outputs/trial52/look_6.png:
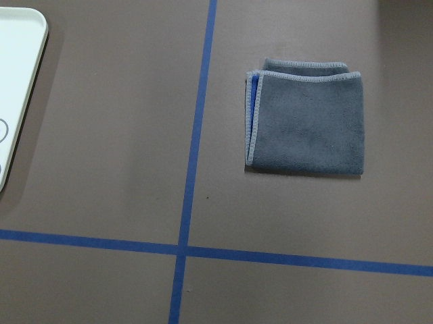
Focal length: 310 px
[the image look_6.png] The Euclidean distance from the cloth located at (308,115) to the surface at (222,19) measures 17 centimeters.
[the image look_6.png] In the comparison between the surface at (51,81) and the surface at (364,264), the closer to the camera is the surface at (364,264).
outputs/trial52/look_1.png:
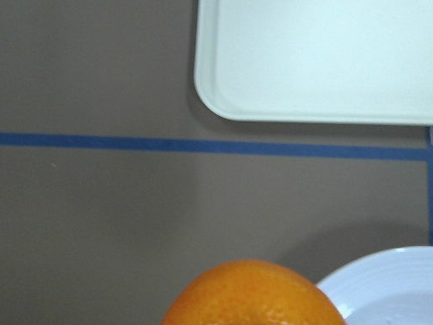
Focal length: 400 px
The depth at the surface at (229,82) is 31 centimeters.
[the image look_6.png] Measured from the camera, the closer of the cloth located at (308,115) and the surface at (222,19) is the cloth located at (308,115).
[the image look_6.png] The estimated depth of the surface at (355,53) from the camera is 38 centimeters.
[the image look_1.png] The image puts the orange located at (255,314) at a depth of 16 centimeters.
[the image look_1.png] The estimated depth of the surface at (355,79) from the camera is 31 centimeters.
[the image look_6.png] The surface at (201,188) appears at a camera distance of 34 centimeters.
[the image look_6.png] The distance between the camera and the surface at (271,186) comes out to 34 centimeters.
